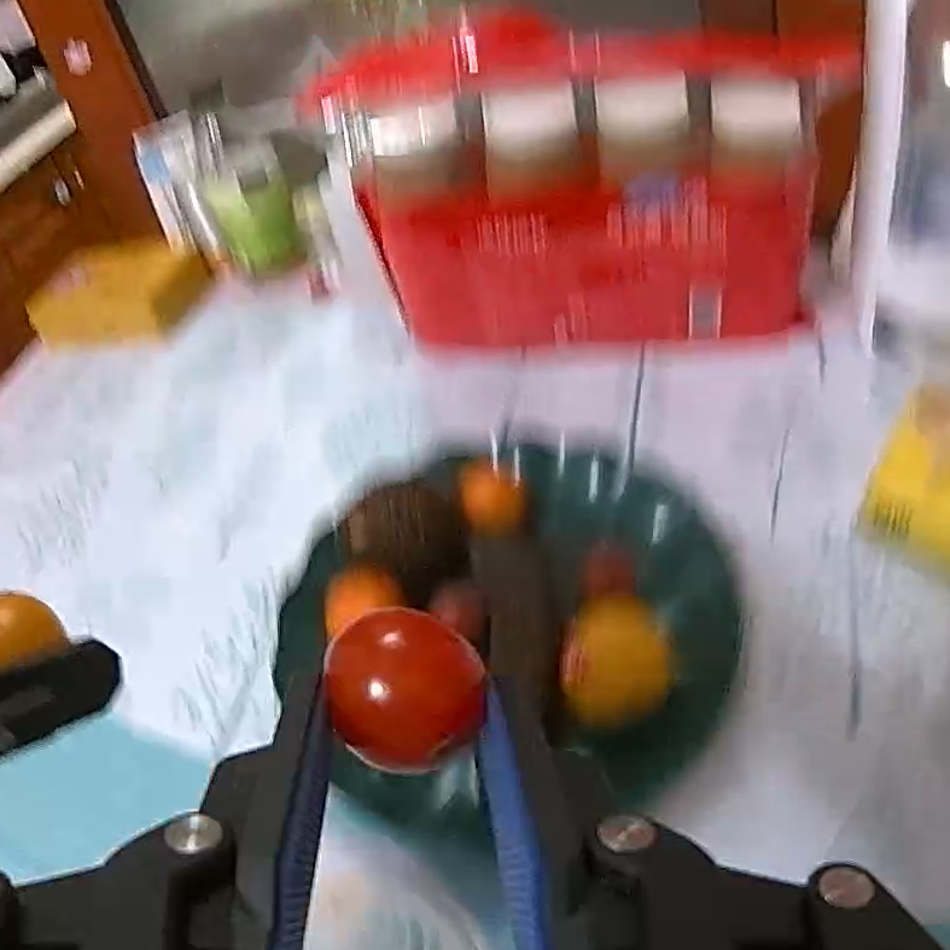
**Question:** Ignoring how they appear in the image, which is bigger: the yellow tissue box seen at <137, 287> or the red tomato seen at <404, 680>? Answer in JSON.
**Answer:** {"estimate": "yellow tissue box"}

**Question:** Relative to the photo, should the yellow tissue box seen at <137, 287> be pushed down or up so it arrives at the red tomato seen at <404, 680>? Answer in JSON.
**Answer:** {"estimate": "down"}

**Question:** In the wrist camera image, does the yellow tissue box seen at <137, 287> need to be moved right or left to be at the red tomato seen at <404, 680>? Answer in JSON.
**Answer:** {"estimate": "right"}

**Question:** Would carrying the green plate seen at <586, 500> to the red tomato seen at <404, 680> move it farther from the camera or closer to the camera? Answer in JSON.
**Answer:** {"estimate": "closer"}

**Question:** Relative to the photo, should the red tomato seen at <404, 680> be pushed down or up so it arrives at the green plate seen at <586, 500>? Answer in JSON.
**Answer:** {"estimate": "up"}

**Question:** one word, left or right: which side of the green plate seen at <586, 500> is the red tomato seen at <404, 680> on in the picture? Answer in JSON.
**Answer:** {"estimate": "left"}

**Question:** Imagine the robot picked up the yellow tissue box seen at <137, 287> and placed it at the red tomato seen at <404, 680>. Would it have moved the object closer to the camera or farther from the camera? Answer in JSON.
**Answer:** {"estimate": "closer"}

